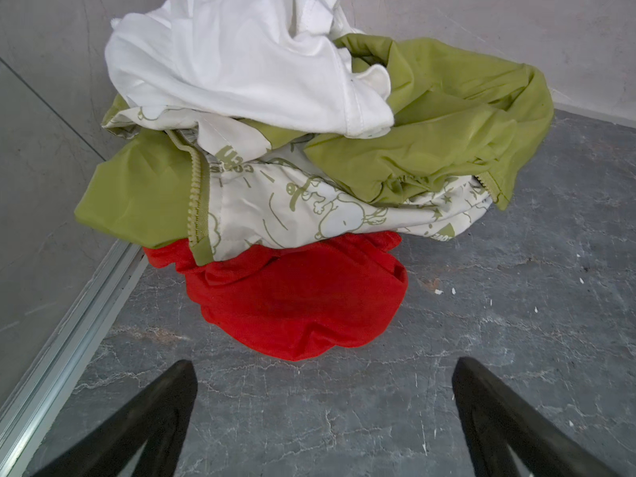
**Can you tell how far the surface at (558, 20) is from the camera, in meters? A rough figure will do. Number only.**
0.29

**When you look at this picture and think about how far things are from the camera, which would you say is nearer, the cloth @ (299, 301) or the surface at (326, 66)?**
surface at (326, 66)

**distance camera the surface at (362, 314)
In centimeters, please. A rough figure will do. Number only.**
19

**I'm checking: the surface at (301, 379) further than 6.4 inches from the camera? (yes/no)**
yes

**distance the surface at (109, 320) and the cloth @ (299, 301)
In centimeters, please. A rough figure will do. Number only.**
18

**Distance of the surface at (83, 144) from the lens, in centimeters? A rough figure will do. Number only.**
25

